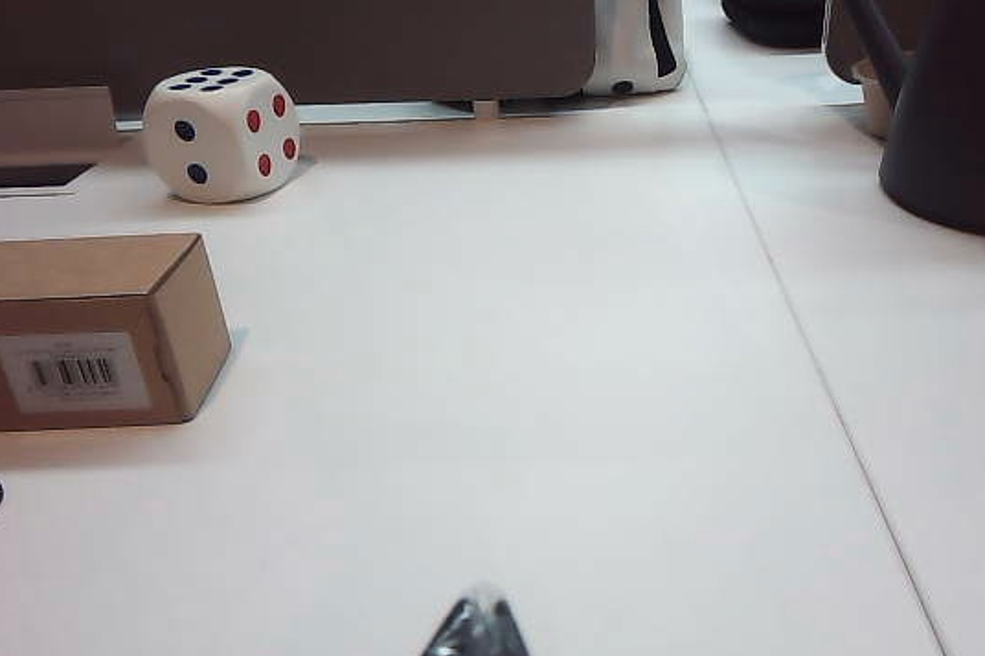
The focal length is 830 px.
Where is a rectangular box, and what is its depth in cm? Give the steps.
Location: (98, 329)
Edge pixels: (88, 237), (97, 425)
Apparent size = √((97 − 88)² + (425 − 237)²) = 188 px
True size ≈ 8.9 cm
Depth = focal length × true size ÷ apparent size = 830 × 8.9 ÷ 188 = 39.3 cm
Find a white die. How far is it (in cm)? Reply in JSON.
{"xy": [221, 136], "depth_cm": 58.3}
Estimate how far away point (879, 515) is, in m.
0.315
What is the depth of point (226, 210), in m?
0.604
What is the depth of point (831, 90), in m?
0.800
